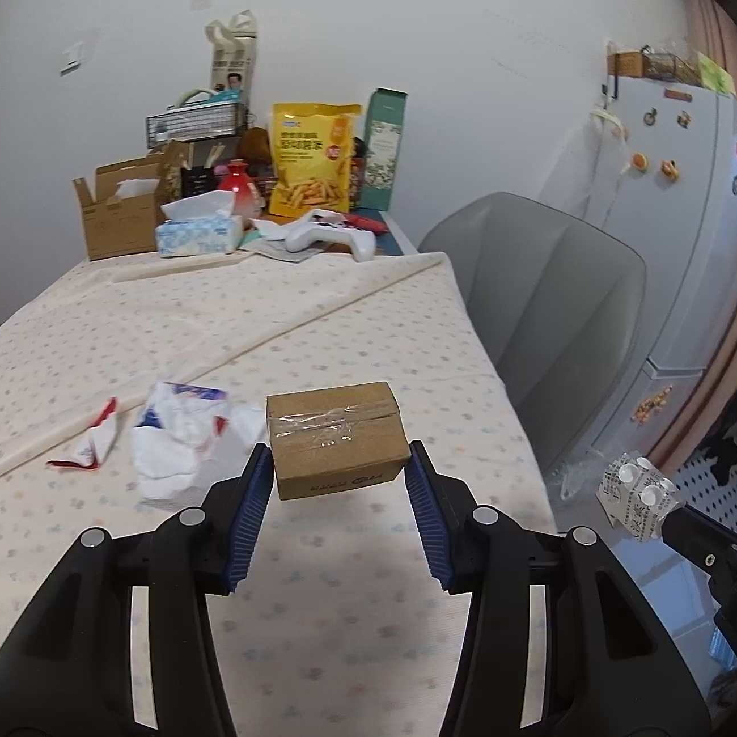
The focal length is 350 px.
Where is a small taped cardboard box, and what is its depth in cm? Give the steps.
Position in the image: (334, 446)
Opposite edges: (271, 449), (404, 430)
Apparent span = √((404 − 271)² + (449 − 430)²) = 134 px
Physical span ≈ 4.4 cm
Distance from the camera = focal length × physical span ÷ apparent span = 350 × 4.4 ÷ 134 = 11.5 cm
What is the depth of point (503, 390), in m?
0.333
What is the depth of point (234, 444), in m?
0.198
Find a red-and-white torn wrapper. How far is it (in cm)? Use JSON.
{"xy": [97, 446], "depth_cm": 22.7}
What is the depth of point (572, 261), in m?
0.502
